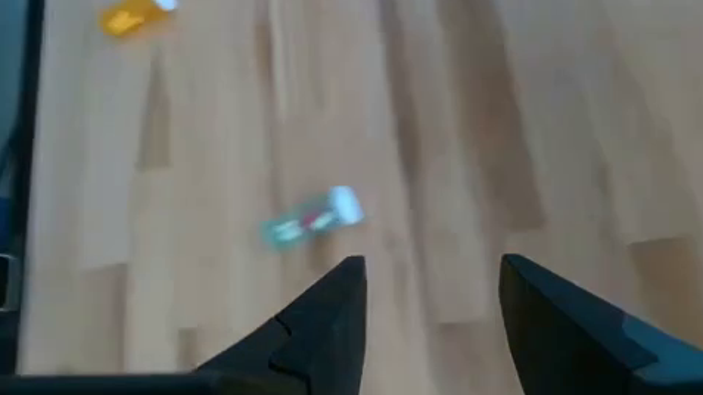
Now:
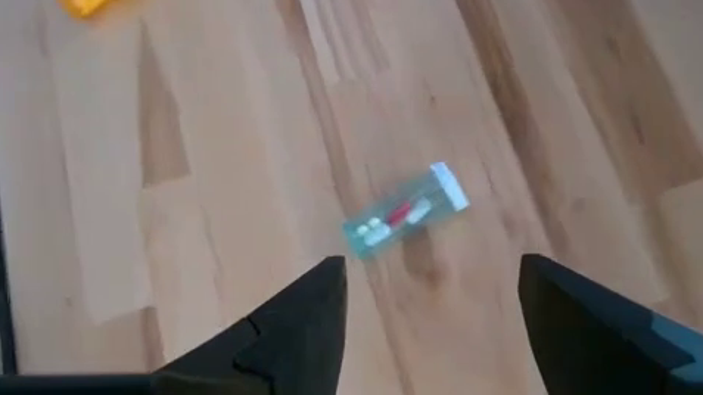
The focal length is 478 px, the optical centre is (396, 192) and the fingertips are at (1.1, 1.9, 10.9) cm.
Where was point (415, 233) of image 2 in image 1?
[319, 236]
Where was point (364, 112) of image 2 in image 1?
[301, 139]
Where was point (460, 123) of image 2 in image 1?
[369, 157]
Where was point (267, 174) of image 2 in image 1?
[224, 176]
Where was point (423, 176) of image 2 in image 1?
[330, 194]
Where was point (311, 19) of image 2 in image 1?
[278, 63]
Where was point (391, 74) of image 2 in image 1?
[325, 112]
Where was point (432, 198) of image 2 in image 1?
[331, 211]
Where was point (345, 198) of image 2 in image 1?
[276, 202]
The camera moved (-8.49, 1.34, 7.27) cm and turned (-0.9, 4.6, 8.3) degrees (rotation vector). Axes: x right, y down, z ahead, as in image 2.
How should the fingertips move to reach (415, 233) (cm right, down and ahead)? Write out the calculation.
Match in image 1: (319, 236)
Lens distortion: small
Without the rotation = (319, 236) rotated by (0.9, -4.6, -8.3) degrees = (286, 243)
Disparity in x = 286 - 415 = -129 px
Pixels from centre = 286 - 396 = -110 px
Depth = (focal length · move right - pixels from centre · move ahead) / disparity = (478 · (-8.49) - (-110) · 7.27) / (-129) = (-4058.22 - (-799.7)) / (-129) = -3258.52 / (-129) = 25.3 cm
Right of the camera = (x - centre x) · depth / focal length = (415 - 396) · 25.3 / 478 = 1.0 cm
Down from the camera = (y - centre y) · depth / focal length = (233 - 192) · 25.3 / 478 = 2.2 cm
From the fingertips = (right, down, depth) - fingertips = (1.0, 2.2, 25.3) - (1.1, 1.9, 10.9) = (-0.1, 0.3, 14.4) cm
Is that point where the fingertips would close? no
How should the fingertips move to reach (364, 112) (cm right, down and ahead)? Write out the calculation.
Match in image 1: (301, 139)
Lens distortion: small
Without the rotation = (301, 139) rotated by (0.9, -4.6, -8.3) degrees = (253, 148)
Disparity in x = 253 - 364 = -111 px
Pixels from centre = 253 - 396 = -143 px
Depth = (focal length · move right - pixels from centre · move ahead) / disparity = (478 · (-8.49) - (-143) · 7.27) / (-111) = (-4058.22 - (-1039.61)) / (-111) = -3018.61 / (-111) = 27.2 cm
Right of the camera = (x - centre x) · depth / focal length = (364 - 396) · 27.2 / 478 = -1.8 cm
Down from the camera = (y - centre y) · depth / focal length = (112 - 192) · 27.2 / 478 = -4.6 cm
From the fingertips = (right, down, depth) - fingertips = (-1.8, -4.6, 27.2) - (1.1, 1.9, 10.9) = (-2.9, -6.5, 16.3) cm
Is that point where the fingertips would close? no
